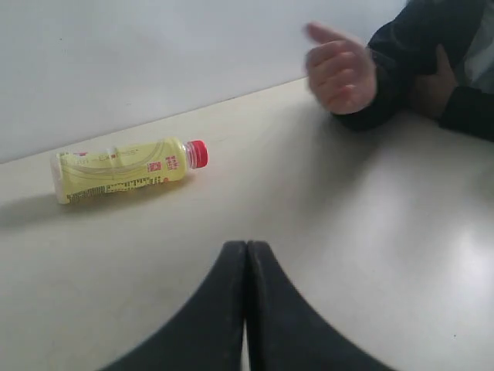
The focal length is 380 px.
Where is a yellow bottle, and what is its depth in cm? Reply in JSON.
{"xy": [120, 168], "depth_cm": 48.1}
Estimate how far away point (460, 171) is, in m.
0.61
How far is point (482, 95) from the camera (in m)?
0.73
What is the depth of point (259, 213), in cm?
49.3
